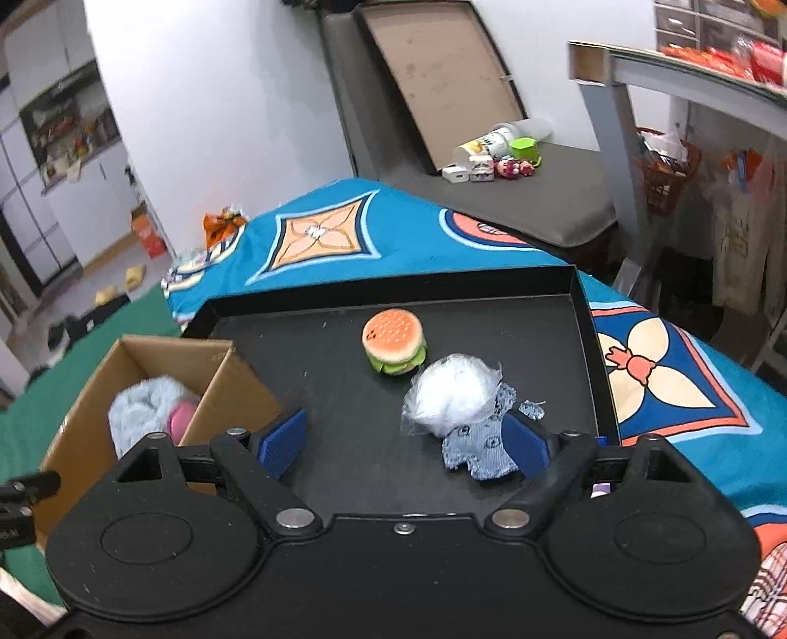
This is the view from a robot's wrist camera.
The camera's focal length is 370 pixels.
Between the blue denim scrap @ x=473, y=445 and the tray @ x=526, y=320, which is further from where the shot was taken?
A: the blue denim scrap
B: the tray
B: the tray
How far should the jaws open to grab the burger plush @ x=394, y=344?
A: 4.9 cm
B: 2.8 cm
A: 4.9 cm
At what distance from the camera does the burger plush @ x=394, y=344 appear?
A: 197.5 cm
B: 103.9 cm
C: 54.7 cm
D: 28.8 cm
D: 28.8 cm
